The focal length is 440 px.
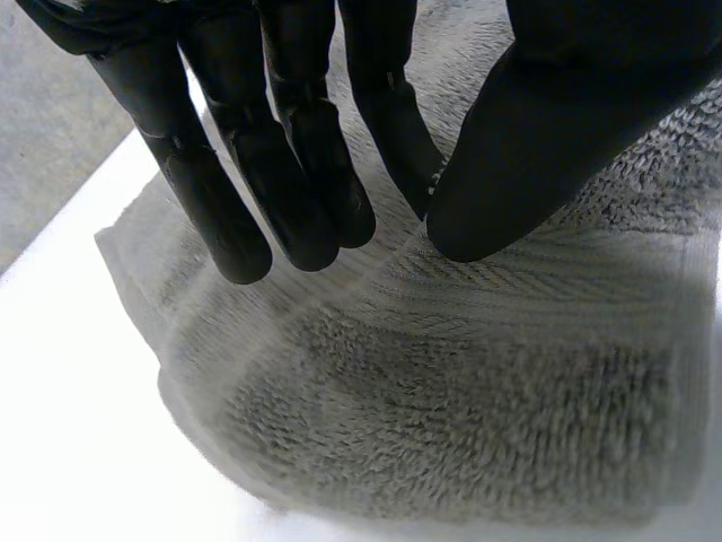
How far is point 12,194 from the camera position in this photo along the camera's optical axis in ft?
1.747

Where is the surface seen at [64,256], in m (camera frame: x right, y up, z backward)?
(-0.284, 0.017, -0.419)

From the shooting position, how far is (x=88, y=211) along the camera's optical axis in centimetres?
45.9

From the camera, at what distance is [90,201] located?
18.88 inches

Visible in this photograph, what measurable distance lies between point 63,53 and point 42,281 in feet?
0.911

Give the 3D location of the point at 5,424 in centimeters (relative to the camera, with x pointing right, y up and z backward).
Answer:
(-22.8, -9.5, -28.1)

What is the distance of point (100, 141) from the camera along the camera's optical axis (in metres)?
0.558

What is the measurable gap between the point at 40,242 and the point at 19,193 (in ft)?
0.229

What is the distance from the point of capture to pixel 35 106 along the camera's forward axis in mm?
510

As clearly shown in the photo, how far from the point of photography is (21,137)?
0.515m

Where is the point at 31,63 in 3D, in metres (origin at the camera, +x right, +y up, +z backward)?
(-0.372, 0.237, -0.493)

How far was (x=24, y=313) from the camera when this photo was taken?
396 millimetres

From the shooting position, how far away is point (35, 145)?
52.5cm

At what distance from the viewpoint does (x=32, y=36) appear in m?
0.485
